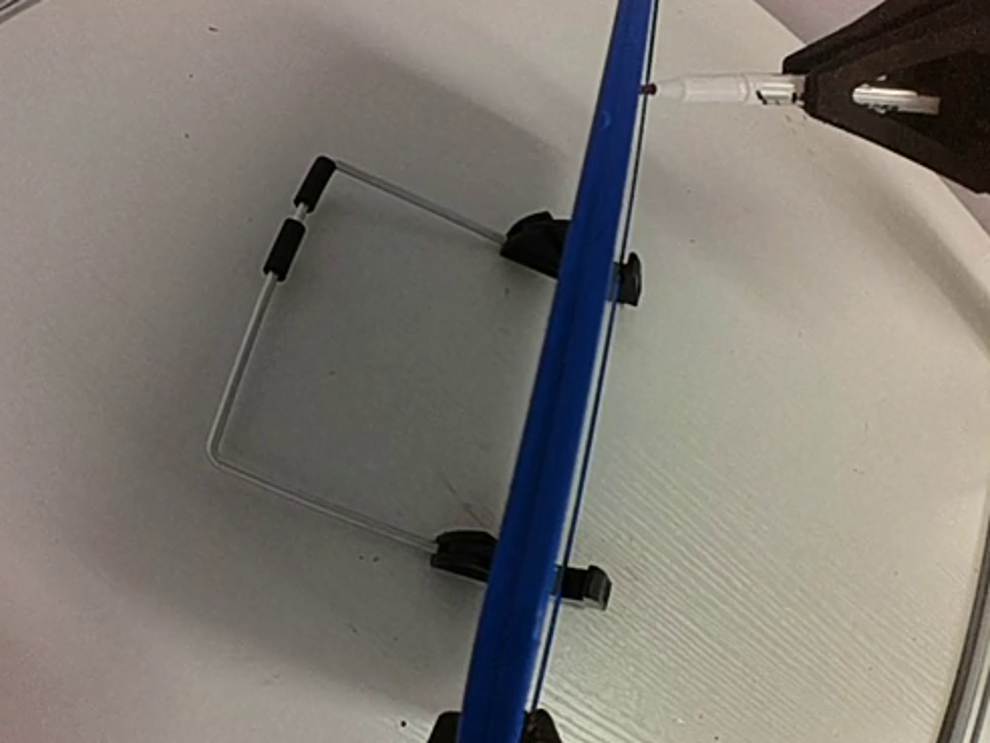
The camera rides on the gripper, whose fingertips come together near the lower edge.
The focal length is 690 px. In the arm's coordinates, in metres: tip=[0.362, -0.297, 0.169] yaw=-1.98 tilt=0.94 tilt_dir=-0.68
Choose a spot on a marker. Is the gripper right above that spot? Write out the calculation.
Marker: at (729, 87)
Where the gripper would land: (347, 704)
Offset right in the image ≈ 0.070 m
Offset up in the image ≈ 0.165 m
Image right, in the arm's axes = (cos(yaw), sin(yaw)) = (cos(-1.98), sin(-1.98)) = (-0.398, -0.917)
Image up, in the arm's axes = (-sin(yaw), cos(yaw)) = (0.917, -0.398)
Move = offset right × image right + offset up × image up = 0.070 × (-0.398, -0.917) + 0.165 × (0.917, -0.398) = (0.123, -0.130) m
Target = tip + move = (0.362, -0.297) + (0.123, -0.130) = (0.485, -0.427) m
Length of the move = √(0.123² + (-0.130)²) = 0.179 m
Lined up (within 0.02 m)? 0.179 ≥ 0.02, so no
